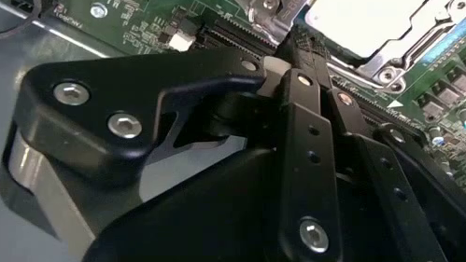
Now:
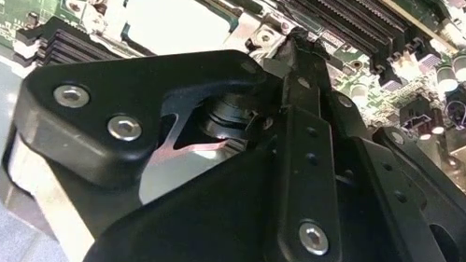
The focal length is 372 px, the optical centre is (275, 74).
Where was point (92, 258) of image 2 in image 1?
on the gripper
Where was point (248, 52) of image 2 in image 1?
[434, 27]
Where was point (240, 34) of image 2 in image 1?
[435, 2]
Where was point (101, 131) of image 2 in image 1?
on the gripper
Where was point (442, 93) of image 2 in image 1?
out of view
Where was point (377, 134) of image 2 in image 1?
on the gripper
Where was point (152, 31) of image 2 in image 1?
[337, 9]
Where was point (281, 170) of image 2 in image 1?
on the gripper
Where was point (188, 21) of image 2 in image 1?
out of view
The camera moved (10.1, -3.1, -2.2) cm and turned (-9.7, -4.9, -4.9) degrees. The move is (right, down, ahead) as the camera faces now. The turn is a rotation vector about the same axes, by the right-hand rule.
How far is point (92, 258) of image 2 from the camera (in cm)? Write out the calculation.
In image 1: it moves with the camera, so can't triangulate
Estimated depth ~ 5.2 cm
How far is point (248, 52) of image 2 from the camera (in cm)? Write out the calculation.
In image 1: (434, 27)
Lens distortion: small
With the camera's turn undone = (434, 27) rotated by (9.7, 4.9, 4.9) degrees = (486, -26)
Shift in x = 486 - 248 = 238 px
Pixels from centre = 486 - 275 = 211 px
Depth = (focal length * move right - pixels from centre * move ahead) / shift = (372 * 10.1 - 211 * (-2.2)) / 238 = (3757.2 - (-464.2)) / 238 = 4221.4 / 238 = 17.7 cm
